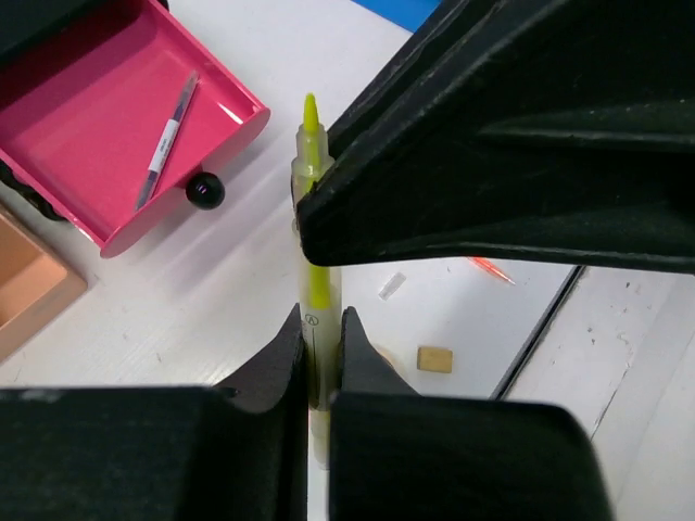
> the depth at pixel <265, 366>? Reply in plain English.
In camera coordinates, pixel <265, 366> has a depth of 91 millimeters.
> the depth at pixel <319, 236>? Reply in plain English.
In camera coordinates, pixel <319, 236> has a depth of 77 millimeters.
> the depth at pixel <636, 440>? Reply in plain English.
In camera coordinates, pixel <636, 440> has a depth of 437 millimeters.
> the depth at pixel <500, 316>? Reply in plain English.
In camera coordinates, pixel <500, 316> has a depth of 455 millimeters.
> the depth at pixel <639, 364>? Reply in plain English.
In camera coordinates, pixel <639, 364> has a depth of 459 millimeters.
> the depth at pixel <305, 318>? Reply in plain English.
In camera coordinates, pixel <305, 318> has a depth of 102 millimeters.
